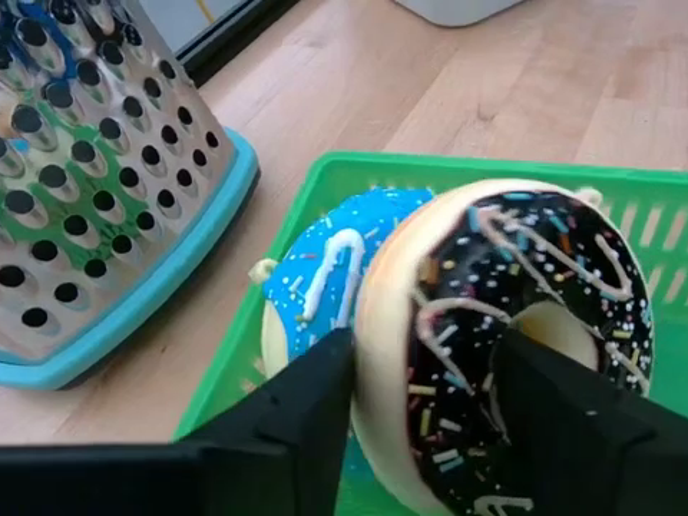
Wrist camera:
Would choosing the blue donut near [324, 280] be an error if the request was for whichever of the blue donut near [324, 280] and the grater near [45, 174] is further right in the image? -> no
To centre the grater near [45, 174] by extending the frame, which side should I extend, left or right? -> left
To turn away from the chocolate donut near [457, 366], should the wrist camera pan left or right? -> left
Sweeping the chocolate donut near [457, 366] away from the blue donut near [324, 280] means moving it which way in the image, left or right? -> right
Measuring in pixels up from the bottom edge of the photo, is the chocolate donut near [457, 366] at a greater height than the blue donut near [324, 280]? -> no
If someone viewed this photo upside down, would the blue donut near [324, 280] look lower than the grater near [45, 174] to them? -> no
